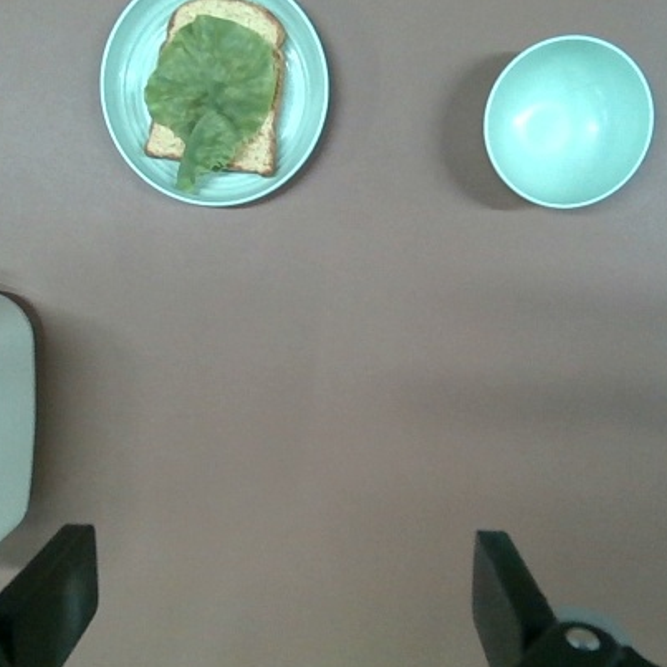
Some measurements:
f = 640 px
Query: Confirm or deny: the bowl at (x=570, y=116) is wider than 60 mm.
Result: Yes.
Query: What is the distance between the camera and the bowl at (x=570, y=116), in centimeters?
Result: Close to 55.5 cm.
